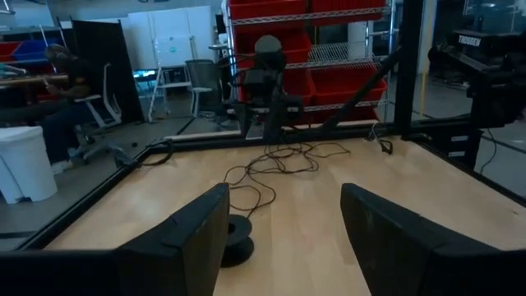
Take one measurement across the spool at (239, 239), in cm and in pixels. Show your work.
Physical size: about 6.2 cm
Opposite edges: (235, 265), (244, 217)
Size in pixels = sqrt((244 - 235)^2 + (265 - 217)^2) = 49 px
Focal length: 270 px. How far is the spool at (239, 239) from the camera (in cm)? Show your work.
Distance from the camera = focal length * physical size / size in pixels = 270 * 6.2 / 49 = 34.2 cm
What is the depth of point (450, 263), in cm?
5.4
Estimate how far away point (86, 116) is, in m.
2.880
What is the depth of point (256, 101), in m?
0.595
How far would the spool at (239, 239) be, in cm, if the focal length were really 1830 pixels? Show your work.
Distance from the camera = focal length * physical size / size in pixels = 1830 * 6.2 / 49 = 231.6 cm
